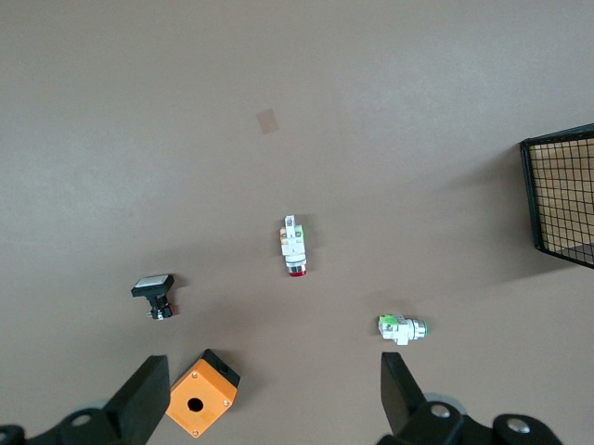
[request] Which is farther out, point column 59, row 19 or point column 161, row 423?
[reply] Point column 161, row 423.
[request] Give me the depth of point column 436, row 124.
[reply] 48.6 centimeters.
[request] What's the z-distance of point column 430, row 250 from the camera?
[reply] 51.4 centimeters.
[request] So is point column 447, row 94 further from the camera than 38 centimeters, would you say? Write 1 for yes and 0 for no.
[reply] 1
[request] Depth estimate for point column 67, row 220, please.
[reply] 51.7 centimeters.
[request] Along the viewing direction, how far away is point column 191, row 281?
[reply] 52.9 centimeters.
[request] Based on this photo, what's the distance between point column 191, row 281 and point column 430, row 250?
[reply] 34.9 centimeters.
